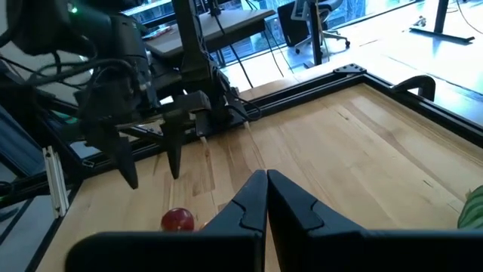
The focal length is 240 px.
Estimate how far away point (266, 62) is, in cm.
332.0
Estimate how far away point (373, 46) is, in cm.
286.0
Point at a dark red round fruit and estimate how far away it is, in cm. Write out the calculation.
Pixel: (176, 220)
Endpoints: (161, 219), (193, 219)
Size in pixels = 193 - 161 = 32 px
True size ≈ 4.6 cm
Depth = focal length × true size / size in pixels = 240 × 4.6 / 32 = 34.5 cm
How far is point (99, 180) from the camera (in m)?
0.56
